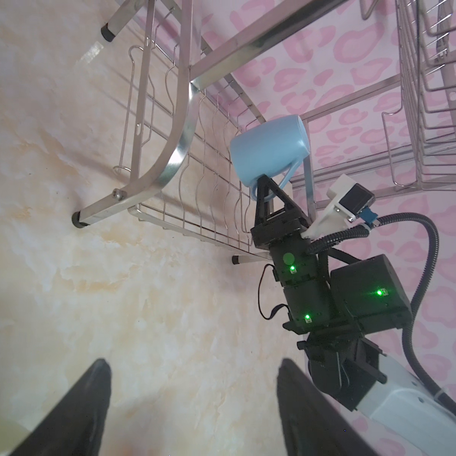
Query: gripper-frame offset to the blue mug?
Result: right by 12.5 centimetres, up by 1.4 centimetres, forward by 33.0 centimetres
